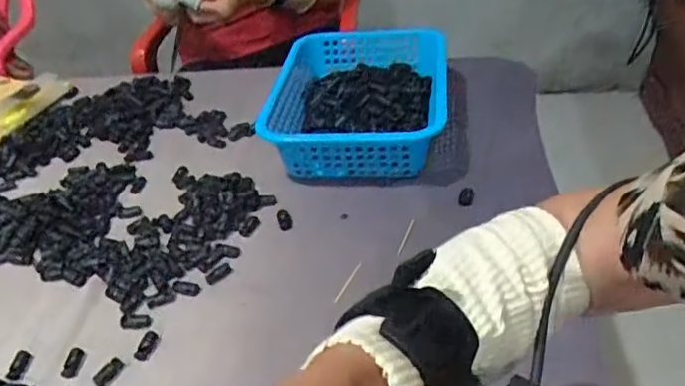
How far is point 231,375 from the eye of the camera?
20.74 inches

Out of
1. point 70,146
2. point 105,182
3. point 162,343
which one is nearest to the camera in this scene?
point 162,343

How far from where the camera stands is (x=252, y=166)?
30.04 inches

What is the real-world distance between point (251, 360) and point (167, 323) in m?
0.099

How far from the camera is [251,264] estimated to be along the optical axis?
633 millimetres

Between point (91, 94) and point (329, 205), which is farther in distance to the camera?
point (91, 94)

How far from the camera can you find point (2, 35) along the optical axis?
1.337 m

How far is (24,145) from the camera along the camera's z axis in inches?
33.49

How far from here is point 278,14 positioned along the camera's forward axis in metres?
1.129

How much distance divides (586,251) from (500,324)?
0.058 meters

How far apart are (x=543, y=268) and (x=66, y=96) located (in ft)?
3.004

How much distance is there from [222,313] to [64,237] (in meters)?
0.233

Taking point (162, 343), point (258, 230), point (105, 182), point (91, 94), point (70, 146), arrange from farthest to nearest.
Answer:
point (91, 94) > point (70, 146) > point (105, 182) > point (258, 230) > point (162, 343)

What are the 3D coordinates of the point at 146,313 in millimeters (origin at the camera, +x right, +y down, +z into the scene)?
(-192, 118, 591)

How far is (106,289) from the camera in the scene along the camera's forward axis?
2.035 ft

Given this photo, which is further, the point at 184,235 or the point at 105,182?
the point at 105,182

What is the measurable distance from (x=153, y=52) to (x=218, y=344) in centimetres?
77.9

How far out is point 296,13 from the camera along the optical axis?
1.120m

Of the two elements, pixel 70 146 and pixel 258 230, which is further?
pixel 70 146

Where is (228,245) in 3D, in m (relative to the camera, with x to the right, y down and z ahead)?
(-0.124, 0.058, 0.660)

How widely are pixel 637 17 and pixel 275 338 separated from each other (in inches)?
62.92

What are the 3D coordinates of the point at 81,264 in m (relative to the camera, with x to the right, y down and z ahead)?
(-0.275, 0.076, 0.636)

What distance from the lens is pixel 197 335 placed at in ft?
1.859
